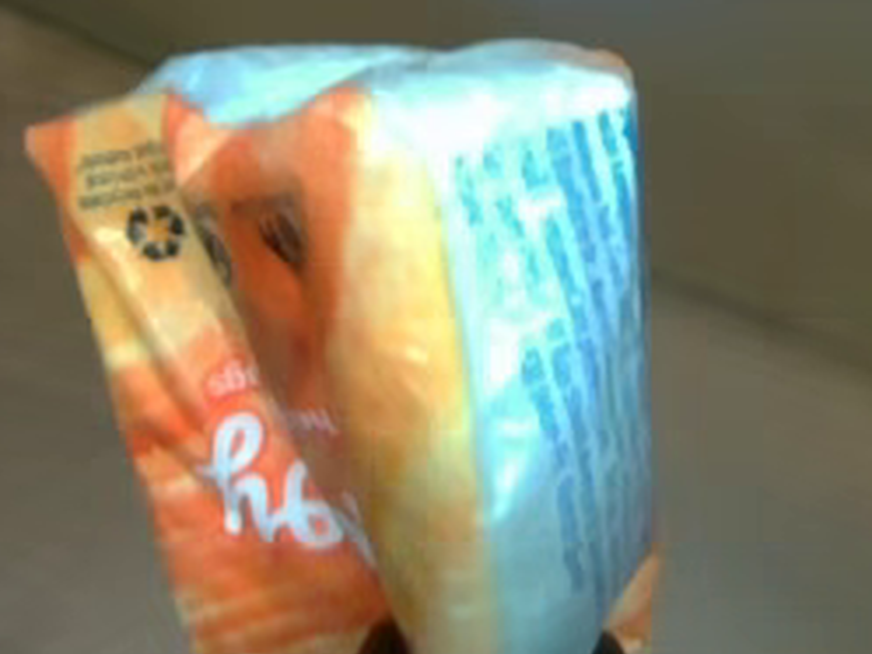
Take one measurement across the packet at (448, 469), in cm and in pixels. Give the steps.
True size ~ 4.4 cm
Endpoints: (146, 480), (647, 462)
Size in the image = sqrt((647 - 146)**2 + (480 - 462)**2) = 501 px
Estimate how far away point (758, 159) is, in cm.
43.9
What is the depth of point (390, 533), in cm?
7.4
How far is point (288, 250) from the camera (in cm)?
7.6
